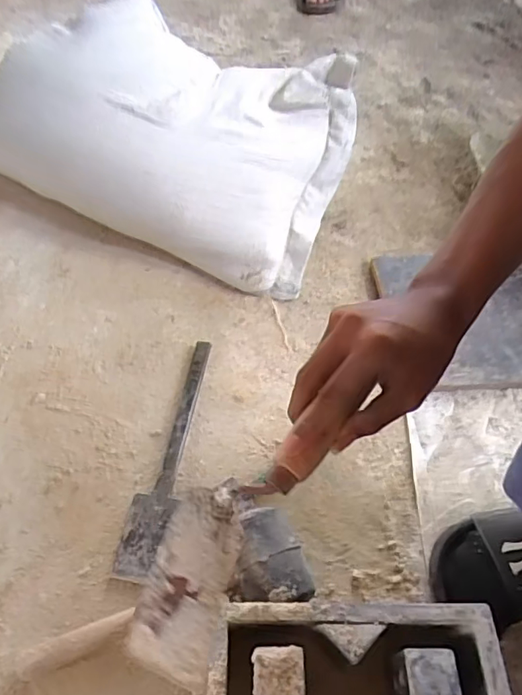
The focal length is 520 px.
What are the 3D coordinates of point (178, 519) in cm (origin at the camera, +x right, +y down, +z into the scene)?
(-5.4, 11.2, 33.3)

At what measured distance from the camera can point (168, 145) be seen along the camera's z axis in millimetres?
805

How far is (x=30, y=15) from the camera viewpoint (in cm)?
135.6

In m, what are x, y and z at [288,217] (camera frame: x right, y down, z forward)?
(0.042, -0.204, 0.829)

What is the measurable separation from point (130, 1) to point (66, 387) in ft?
2.179

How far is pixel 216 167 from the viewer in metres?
0.806

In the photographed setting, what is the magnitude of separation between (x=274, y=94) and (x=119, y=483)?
71.2 cm

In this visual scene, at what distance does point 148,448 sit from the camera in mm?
641

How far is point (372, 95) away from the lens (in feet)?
3.791

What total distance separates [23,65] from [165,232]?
350 mm

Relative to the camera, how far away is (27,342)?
2.424 feet

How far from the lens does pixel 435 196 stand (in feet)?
3.220

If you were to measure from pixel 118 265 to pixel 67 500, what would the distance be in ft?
1.268

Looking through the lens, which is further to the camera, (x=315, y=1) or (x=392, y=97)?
(x=315, y=1)

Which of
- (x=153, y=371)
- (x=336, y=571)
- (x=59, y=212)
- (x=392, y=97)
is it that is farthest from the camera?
(x=392, y=97)

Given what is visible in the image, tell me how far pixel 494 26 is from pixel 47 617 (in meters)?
1.800

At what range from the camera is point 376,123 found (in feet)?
3.674

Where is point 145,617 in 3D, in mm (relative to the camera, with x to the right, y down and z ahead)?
(-67, 157, 295)

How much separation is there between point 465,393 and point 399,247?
28.6cm

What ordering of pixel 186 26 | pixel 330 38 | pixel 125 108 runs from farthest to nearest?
pixel 330 38 > pixel 186 26 > pixel 125 108

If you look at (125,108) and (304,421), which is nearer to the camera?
(304,421)

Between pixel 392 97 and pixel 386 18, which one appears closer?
pixel 392 97

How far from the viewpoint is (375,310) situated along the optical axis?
0.365 meters
